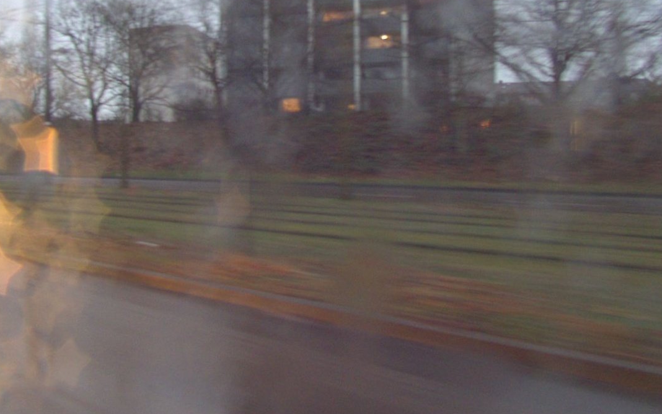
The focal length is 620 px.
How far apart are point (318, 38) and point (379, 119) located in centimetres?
585

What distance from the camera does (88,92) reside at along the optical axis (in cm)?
4187

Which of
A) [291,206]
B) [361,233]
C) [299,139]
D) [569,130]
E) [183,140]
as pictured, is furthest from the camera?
[183,140]

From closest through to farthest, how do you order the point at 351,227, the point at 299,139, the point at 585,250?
the point at 585,250, the point at 351,227, the point at 299,139

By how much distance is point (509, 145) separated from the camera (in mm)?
27377

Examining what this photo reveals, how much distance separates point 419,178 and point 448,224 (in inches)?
599

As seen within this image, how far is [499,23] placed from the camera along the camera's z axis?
26.8m

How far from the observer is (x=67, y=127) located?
50511 mm

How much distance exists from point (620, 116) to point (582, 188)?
5.87 m

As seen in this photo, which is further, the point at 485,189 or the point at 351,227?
the point at 485,189

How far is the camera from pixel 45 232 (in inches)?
391

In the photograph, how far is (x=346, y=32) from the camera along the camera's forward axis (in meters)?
17.4

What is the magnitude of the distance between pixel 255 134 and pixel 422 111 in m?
10.0

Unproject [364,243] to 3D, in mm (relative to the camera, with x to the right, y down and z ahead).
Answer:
(461, 503, 9391)

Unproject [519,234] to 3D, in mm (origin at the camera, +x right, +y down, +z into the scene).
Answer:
(2988, 404, 10492)

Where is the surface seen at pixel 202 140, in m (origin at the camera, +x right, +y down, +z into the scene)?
(-8.29, -4.14, 38.87)

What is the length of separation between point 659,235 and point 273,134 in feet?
90.2

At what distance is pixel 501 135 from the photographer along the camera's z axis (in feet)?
92.3

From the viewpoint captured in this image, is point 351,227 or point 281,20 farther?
point 281,20

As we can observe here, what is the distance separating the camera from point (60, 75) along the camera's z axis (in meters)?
40.8

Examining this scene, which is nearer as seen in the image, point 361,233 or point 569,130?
point 361,233

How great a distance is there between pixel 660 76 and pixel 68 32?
35.9m

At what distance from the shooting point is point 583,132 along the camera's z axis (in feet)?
87.3
